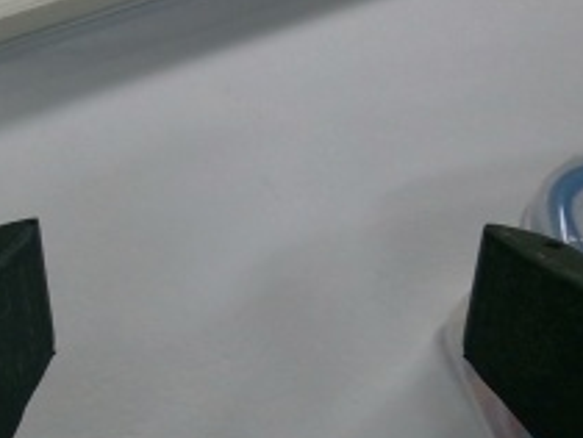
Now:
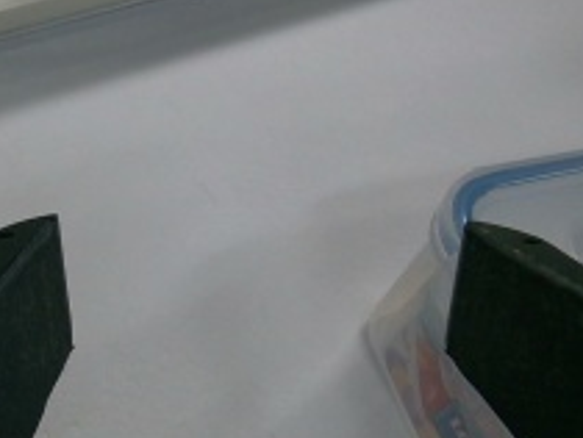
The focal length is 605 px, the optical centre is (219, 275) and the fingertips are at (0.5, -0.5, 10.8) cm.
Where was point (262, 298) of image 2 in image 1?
[326, 298]
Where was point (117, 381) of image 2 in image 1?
[174, 387]
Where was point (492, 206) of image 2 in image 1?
out of view
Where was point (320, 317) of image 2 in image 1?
[391, 320]
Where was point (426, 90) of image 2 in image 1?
[513, 68]
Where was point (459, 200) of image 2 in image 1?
[556, 192]
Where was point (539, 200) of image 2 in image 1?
out of view
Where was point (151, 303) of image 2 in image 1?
[206, 304]
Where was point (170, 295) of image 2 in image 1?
[226, 295]
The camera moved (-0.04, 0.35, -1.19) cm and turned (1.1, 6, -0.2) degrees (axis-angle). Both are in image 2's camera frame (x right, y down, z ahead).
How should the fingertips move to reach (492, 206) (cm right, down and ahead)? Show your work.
Same point in image 1: out of view, so can't triangulate
Depth by eye: about 15.0 cm
Right of the camera = (x - centre x) * depth / focal length = (492 - 219) * 15.0 / 605 = 6.8 cm
Down from the camera = (y - centre y) * depth / focal length = (206 - 275) * 15.0 / 605 = -1.7 cm
From the fingertips = (right, down, depth) - fingertips = (6.8, -1.7, 15.0) - (0.5, -0.5, 10.8) = (6.3, -1.2, 4.2) cm
Would the fingertips close on that exact spot? no
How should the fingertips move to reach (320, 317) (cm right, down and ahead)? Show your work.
Same point in image 1: (391, 320)
Lens distortion: small
With the camera's turn undone = (391, 320) rotated by (-1.1, -6, 0.2) degrees = (324, 331)
Parallax in y = 331 - 317 = 14 px
Pixels from centre = 331 - 275 = 56 px
Depth = (focal length * move down - pixels from centre * move ahead) / parallax = (605 * 0.35 - 56 * (-1.19)) / 14 = (211.75 - (-66.64)) / 14 = 278.39 / 14 = 19.9 cm
Right of the camera = (x - centre x) * depth / focal length = (320 - 219) * 19.9 / 605 = 3.3 cm
Down from the camera = (y - centre y) * depth / focal length = (317 - 275) * 19.9 / 605 = 1.4 cm
From the fingertips = (right, down, depth) - fingertips = (3.3, 1.4, 19.9) - (0.5, -0.5, 10.8) = (2.8, 1.9, 9.1) cm
Would the fingertips close on that exact spot? no
